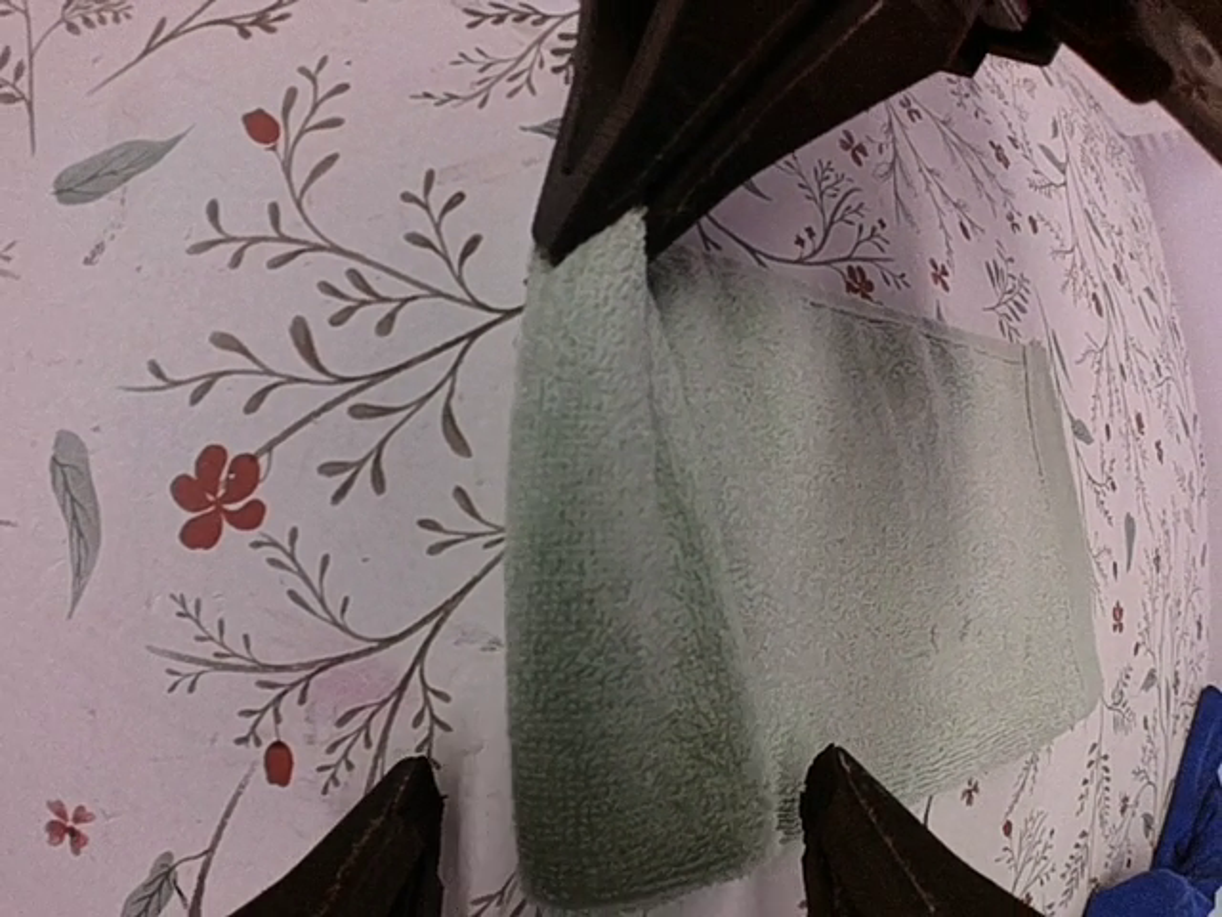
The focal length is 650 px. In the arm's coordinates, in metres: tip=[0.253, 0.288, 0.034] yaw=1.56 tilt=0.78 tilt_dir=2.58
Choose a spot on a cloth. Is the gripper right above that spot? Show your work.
Cloth: pixel (871, 860)
Spot straight below the gripper: (622, 786)
Gap right in the image ≈ 0.014 m
Gap up in the image ≈ -0.004 m
Image right, in the arm's axes = (cos(yaw), sin(yaw)) = (cos(1.56), sin(1.56)) = (0.011, 1.000)
Image up, in the arm's axes = (-sin(yaw), cos(yaw)) = (-1.000, 0.011)
Move = gap right × image right + gap up × image up = 0.014 × (0.011, 1.000) + (-0.004) × (-1.000, 0.011) = (0.004, 0.014) m
Goal = tip + move = (0.253, 0.288) + (0.004, 0.014) = (0.257, 0.302) m
Distance to move = √(0.004² + 0.014²) = 0.015 m
Lined up (within 0.02 m)? 0.015 < 0.02, so yes
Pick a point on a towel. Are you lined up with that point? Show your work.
Towel: pixel (795, 524)
Spot straight below the gripper: (622, 786)
Gap right in the image ≈ 0.059 m
Gap up in the image ≈ 0.046 m
Image right, in the arm's axes = (cos(yaw), sin(yaw)) = (cos(1.56), sin(1.56)) = (0.011, 1.000)
Image up, in the arm's axes = (-sin(yaw), cos(yaw)) = (-1.000, 0.011)
Move = gap right × image right + gap up × image up = 0.059 × (0.011, 1.000) + 0.046 × (-1.000, 0.011) = (-0.045, 0.060) m
Goal = tip + move = (0.253, 0.288) + (-0.045, 0.060) = (0.208, 0.348) m
Distance to move = √((-0.045)² + 0.060²) = 0.075 m
Lined up (within 0.02 m)? 0.075 ≥ 0.02, so no
